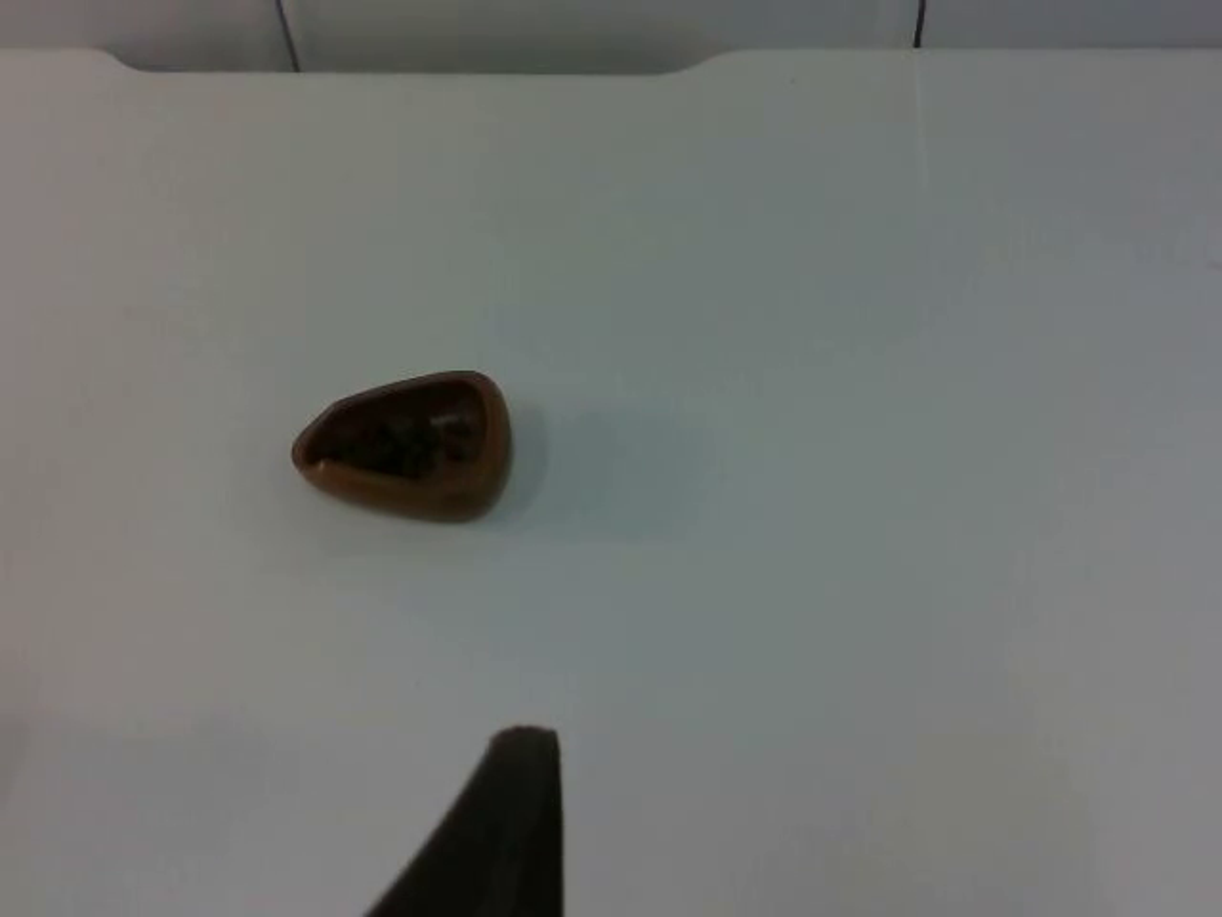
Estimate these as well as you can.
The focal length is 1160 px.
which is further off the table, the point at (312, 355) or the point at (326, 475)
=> The point at (326, 475)
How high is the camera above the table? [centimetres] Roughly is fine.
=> 38 cm
